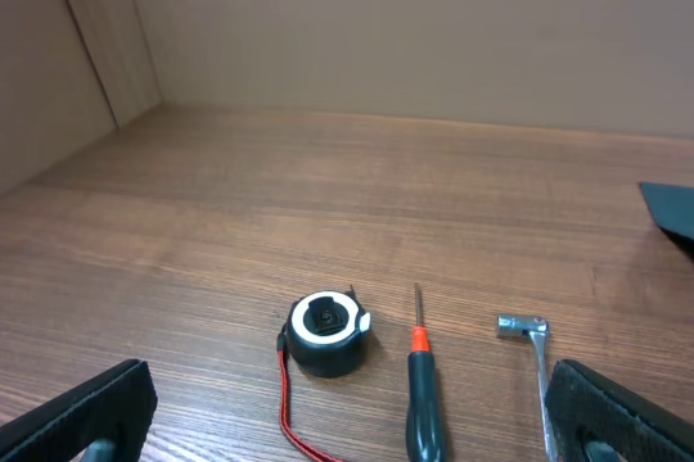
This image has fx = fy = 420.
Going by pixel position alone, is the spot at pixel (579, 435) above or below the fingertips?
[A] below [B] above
A
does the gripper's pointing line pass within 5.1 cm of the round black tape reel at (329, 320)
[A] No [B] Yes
A
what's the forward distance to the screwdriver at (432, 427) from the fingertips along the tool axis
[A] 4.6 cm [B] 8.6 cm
B
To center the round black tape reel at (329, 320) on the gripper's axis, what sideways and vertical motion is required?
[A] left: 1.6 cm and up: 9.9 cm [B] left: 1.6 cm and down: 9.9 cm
B
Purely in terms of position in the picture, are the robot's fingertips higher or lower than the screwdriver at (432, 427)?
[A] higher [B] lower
A
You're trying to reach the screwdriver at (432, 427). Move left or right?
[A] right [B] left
A
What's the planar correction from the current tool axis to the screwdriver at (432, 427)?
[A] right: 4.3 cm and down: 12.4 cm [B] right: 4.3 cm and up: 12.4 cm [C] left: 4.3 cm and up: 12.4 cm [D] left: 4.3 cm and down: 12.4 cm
A
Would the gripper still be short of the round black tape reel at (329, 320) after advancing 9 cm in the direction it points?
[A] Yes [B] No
A
